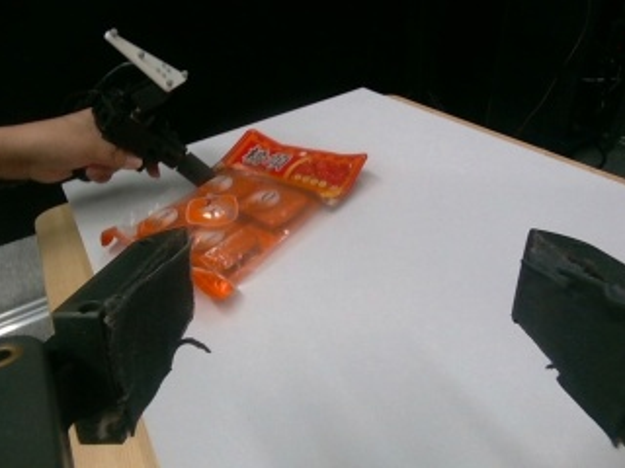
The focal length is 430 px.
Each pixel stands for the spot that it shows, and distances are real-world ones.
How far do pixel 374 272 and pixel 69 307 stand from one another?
0.319 metres

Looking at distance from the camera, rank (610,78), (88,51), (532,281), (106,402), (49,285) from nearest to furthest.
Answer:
(106,402) → (532,281) → (49,285) → (88,51) → (610,78)

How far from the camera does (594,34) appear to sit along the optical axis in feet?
4.355

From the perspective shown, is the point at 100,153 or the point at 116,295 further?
the point at 100,153

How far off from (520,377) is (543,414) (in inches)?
1.05

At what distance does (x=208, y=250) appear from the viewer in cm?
37.9

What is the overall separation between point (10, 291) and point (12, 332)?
20.3 centimetres

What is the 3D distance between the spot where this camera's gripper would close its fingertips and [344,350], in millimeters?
211

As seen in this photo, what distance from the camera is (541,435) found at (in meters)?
0.247

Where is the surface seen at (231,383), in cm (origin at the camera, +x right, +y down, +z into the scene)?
(-5.6, 10.4, 29.4)

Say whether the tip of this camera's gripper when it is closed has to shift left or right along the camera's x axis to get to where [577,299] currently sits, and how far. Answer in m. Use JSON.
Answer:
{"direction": "right", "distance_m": 0.040}

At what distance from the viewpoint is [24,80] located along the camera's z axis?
40.41 inches

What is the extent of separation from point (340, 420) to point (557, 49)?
151.1 centimetres

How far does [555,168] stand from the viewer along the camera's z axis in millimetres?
479

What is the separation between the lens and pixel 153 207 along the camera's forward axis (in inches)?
19.12

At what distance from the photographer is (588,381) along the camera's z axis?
7.6 cm

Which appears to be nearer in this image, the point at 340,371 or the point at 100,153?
the point at 340,371

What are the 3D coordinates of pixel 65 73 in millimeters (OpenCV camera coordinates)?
(-625, -408, 1064)

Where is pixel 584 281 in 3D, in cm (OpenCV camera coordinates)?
(4.9, 0.9, 7.5)

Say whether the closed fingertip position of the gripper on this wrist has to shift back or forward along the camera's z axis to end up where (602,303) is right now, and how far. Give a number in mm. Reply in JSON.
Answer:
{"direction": "back", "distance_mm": 41}

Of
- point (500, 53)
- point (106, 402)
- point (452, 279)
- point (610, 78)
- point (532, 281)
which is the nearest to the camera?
point (106, 402)

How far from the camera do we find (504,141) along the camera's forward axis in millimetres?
543

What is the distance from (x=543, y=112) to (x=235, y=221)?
4.855ft

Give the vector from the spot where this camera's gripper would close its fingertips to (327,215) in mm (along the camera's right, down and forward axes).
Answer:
(7, -26, 331)

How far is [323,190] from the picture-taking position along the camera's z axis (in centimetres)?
46.5

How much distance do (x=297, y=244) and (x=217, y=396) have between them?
0.166 m

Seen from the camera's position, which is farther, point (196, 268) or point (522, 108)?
point (522, 108)
